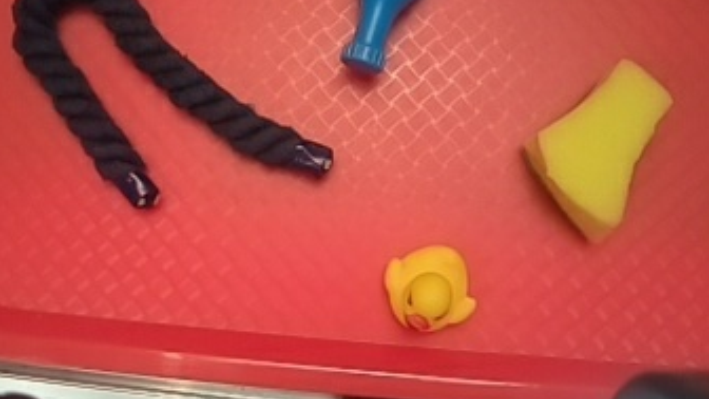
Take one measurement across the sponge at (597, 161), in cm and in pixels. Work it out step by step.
Actual size: about 6.2 cm
Endpoints: (552, 201), (669, 100)
Size in the image = sqrt((669 - 552)^2 + (201 - 100)^2) = 155 px
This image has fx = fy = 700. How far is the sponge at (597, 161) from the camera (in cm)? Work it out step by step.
Depth = focal length * actual size / size in the image = 700 * 6.2 / 155 = 28.0 cm
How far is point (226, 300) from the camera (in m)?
0.283
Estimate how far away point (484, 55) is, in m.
0.289
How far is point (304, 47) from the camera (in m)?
0.291
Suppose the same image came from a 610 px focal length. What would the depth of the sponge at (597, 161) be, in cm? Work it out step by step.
Depth = focal length * actual size / size in the image = 610 * 6.2 / 155 = 24.4 cm
